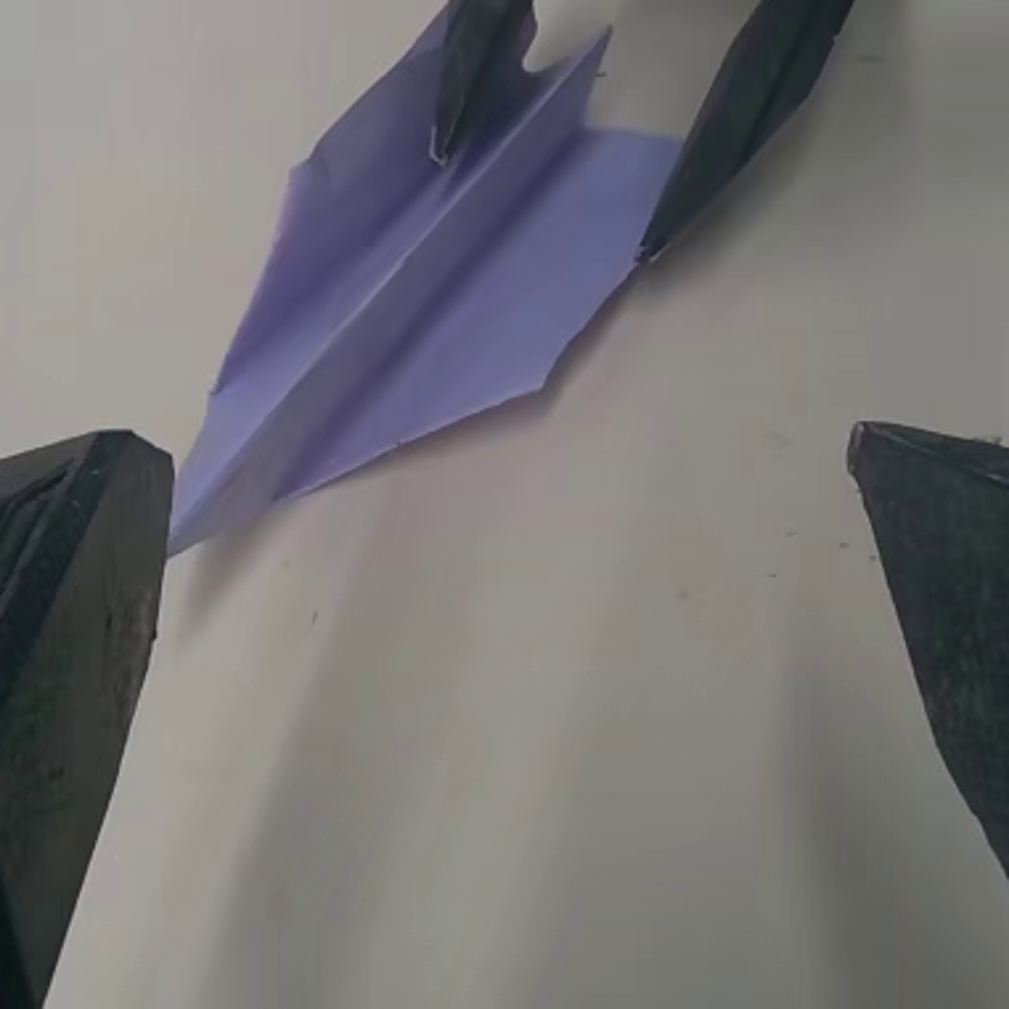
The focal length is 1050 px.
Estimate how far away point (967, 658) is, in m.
0.082
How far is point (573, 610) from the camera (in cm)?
17.1
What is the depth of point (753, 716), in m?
0.149
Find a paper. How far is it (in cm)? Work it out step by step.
Position in the image: (425, 295)
Endpoints: (282, 213), (518, 396)
Apparent size = √((518 - 282)² + (396 - 213)²) = 299 px
Actual size ≈ 6.2 cm
Distance = focal length · actual size / apparent size = 1050 · 6.2 / 299 = 21.8 cm
